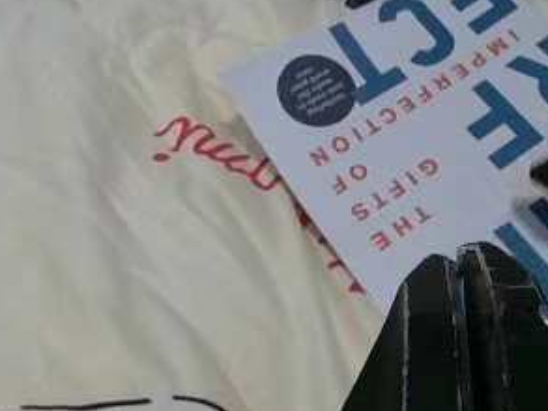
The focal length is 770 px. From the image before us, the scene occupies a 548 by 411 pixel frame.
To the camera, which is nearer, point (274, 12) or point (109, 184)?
point (109, 184)

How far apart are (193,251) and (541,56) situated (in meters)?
0.19

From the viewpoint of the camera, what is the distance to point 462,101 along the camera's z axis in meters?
0.34

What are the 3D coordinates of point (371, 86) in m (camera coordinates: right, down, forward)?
(0.045, -0.054, 0.352)

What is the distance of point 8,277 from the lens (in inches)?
11.47

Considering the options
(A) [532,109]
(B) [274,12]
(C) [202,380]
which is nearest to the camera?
(C) [202,380]

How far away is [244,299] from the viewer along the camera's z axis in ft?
0.95

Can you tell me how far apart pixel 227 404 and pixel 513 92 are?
0.620ft

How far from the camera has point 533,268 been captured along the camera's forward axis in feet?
0.97

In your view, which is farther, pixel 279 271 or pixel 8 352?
pixel 279 271

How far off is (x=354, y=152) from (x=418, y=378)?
0.26m

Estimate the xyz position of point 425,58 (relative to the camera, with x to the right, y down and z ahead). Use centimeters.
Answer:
(7.1, -6.9, 35.6)

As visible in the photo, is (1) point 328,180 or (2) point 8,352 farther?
(1) point 328,180

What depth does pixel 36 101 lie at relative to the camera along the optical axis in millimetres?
363

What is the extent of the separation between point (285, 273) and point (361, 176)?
0.06 m

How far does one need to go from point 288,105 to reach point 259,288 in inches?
3.88

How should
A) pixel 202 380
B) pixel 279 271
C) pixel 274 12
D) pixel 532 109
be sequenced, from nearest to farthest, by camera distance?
pixel 202 380 < pixel 279 271 < pixel 532 109 < pixel 274 12

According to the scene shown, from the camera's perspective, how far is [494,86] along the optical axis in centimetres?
34.2

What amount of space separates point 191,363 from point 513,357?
204 mm

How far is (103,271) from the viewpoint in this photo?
0.29m

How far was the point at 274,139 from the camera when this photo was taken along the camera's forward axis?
0.34 m

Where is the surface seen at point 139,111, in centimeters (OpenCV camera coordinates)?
(-6.0, -4.3, 36.2)

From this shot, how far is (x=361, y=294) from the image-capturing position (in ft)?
0.96
